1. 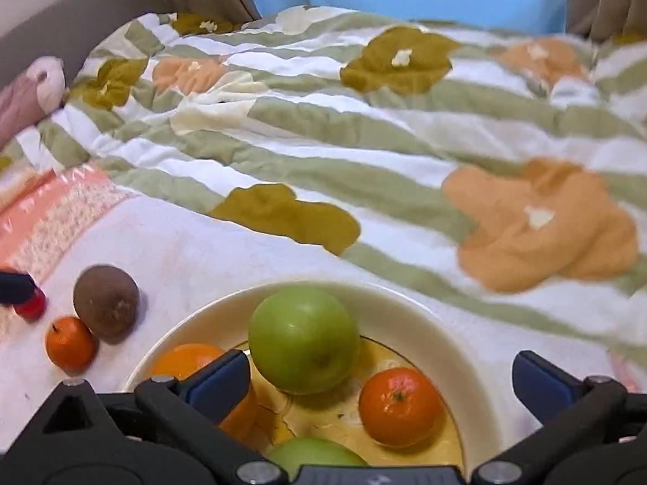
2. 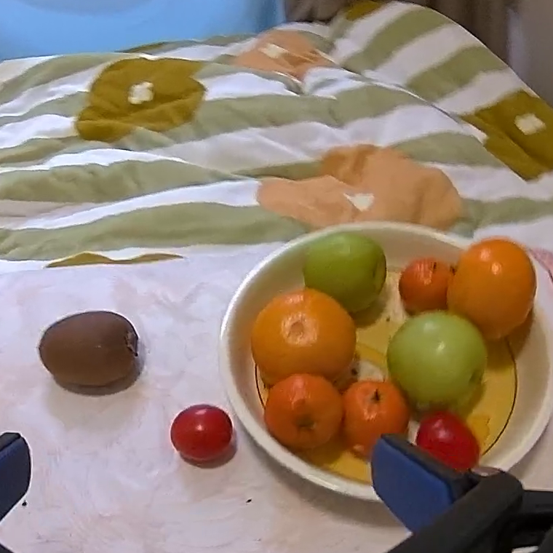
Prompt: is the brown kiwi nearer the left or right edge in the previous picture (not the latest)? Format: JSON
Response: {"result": "left"}

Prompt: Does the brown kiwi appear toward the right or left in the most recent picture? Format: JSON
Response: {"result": "left"}

